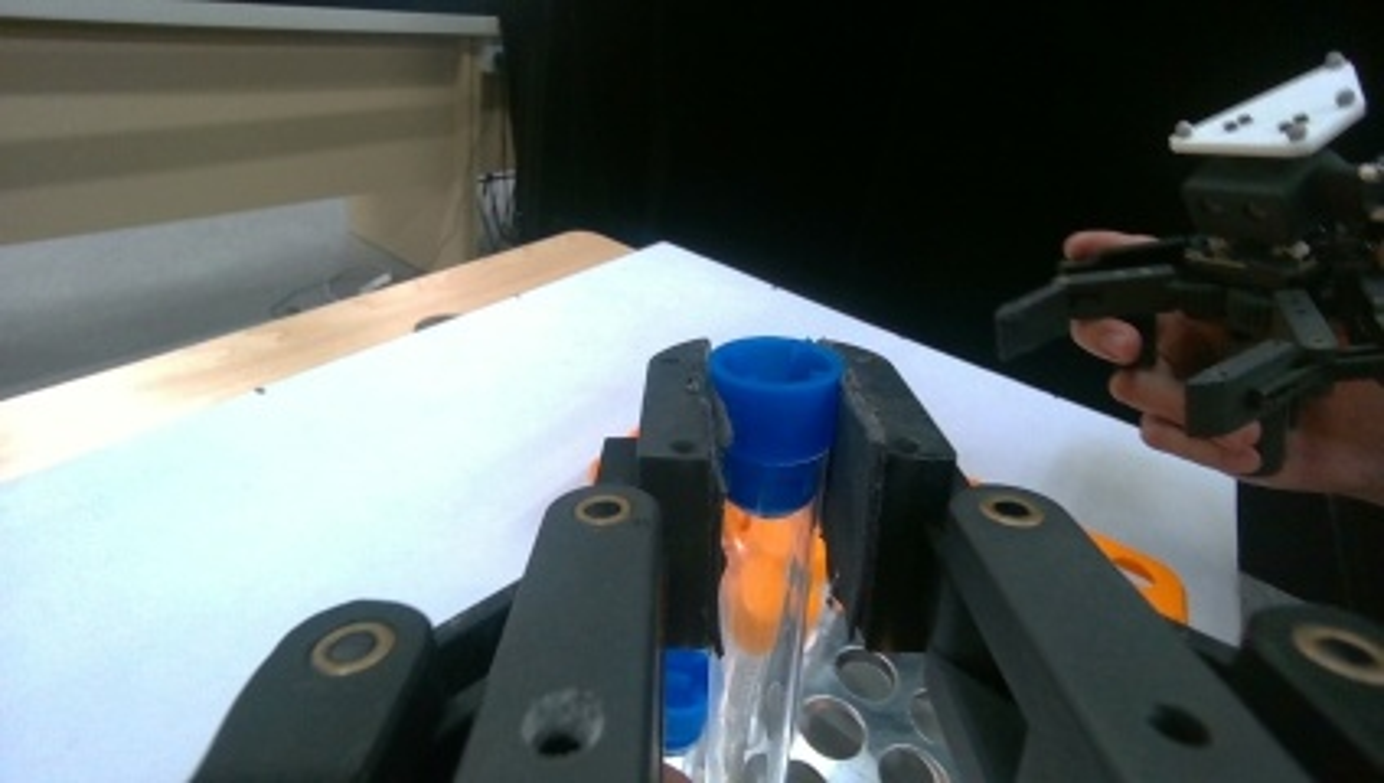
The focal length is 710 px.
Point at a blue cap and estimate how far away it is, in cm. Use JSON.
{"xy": [775, 399], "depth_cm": 9.1}
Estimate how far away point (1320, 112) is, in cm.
25.7
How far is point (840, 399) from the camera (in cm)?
9.2
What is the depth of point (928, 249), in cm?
116.6
